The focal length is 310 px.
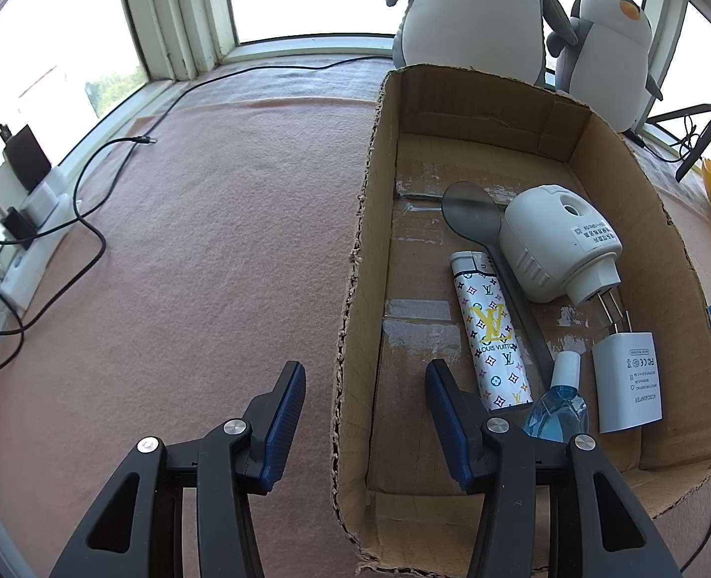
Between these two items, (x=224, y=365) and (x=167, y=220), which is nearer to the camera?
(x=224, y=365)

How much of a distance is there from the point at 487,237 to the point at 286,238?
0.117 meters

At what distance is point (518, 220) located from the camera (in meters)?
0.130

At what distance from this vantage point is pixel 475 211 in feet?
0.568

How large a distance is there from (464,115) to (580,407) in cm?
21.4

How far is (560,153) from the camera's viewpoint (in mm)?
200

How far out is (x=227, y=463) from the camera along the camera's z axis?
6.3cm

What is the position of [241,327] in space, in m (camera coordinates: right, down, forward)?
(-0.058, 0.020, 0.149)

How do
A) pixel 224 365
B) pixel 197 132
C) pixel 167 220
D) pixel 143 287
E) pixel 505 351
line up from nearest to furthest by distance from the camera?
pixel 505 351, pixel 224 365, pixel 143 287, pixel 167 220, pixel 197 132

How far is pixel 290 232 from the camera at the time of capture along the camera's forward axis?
0.584 feet

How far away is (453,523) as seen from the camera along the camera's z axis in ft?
0.288

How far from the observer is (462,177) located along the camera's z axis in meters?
0.190

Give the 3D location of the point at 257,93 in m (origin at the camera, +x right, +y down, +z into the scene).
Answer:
(-0.118, -0.231, 0.296)

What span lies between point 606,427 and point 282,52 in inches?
21.63

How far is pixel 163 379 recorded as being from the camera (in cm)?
13.5

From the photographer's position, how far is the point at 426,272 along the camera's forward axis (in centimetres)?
15.7

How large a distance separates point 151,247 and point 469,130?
25.5 cm

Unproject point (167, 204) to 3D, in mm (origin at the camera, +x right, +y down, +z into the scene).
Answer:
(-147, -65, 200)

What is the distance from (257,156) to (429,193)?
0.457 ft

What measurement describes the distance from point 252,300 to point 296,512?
10.8 cm

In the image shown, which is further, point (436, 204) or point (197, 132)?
point (197, 132)

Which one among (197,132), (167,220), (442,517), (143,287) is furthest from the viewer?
(197,132)

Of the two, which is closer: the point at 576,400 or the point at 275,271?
the point at 576,400
